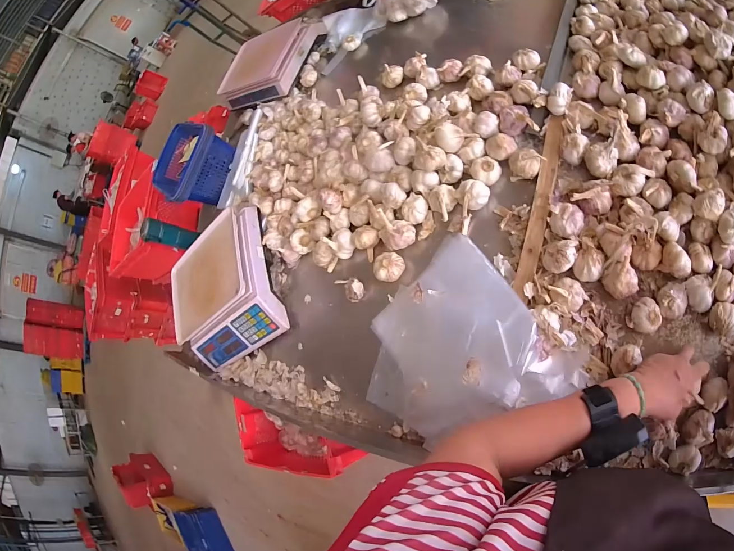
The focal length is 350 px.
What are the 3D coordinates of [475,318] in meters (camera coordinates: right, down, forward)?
(0.155, 0.062, 0.477)

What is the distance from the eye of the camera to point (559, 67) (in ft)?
1.570

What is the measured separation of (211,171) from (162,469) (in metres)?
3.169

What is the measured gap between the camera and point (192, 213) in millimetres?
1399

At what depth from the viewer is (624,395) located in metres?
0.285

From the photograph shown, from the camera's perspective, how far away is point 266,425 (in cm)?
162.4

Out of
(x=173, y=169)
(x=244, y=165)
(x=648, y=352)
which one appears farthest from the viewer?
(x=173, y=169)

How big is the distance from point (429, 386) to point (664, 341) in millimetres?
367

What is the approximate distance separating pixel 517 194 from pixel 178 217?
132.8 cm

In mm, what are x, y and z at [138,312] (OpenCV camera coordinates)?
(-1578, 248, 1969)

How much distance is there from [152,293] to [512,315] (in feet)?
7.771

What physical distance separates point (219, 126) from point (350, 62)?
39.47 inches

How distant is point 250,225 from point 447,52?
2.205ft

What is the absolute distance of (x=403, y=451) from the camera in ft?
1.754

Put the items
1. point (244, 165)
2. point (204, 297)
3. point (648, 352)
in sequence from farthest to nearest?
point (244, 165), point (204, 297), point (648, 352)

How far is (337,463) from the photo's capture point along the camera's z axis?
122.1 cm

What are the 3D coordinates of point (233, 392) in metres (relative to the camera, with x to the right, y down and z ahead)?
(-0.341, 0.285, 0.779)

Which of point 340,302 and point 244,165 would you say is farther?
point 244,165

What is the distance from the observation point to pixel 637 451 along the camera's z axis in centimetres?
33.3

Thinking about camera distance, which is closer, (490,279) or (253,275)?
(490,279)

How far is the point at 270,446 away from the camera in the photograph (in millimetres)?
1543

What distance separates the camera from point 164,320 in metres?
2.140
